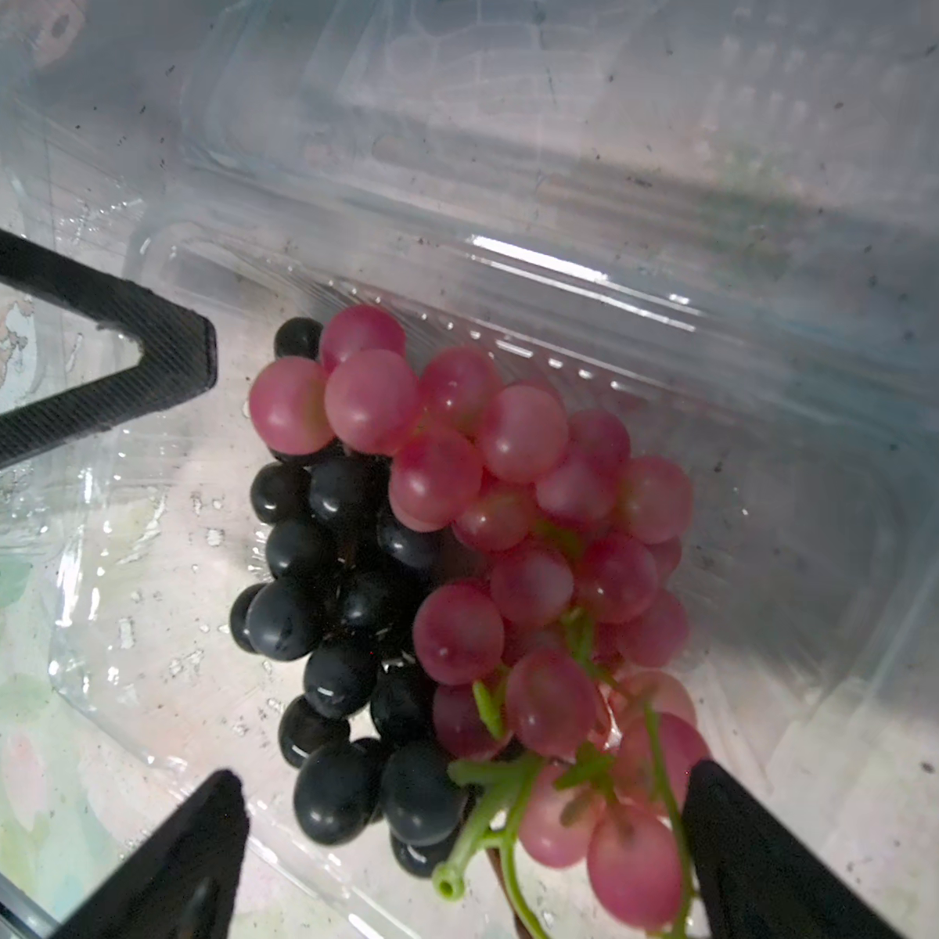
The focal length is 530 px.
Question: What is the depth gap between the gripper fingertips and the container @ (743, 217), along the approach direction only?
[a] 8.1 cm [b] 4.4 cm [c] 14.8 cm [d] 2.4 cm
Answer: a

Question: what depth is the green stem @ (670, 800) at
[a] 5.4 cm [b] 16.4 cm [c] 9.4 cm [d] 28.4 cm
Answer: c

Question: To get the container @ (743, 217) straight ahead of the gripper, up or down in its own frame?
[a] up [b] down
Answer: a

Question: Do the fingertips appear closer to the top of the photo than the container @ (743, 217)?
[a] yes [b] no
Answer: b

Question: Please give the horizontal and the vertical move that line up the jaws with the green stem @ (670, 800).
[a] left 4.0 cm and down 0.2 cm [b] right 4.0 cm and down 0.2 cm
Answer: b

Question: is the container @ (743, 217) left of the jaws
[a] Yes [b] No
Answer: b

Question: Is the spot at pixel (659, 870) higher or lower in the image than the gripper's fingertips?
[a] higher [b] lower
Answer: b

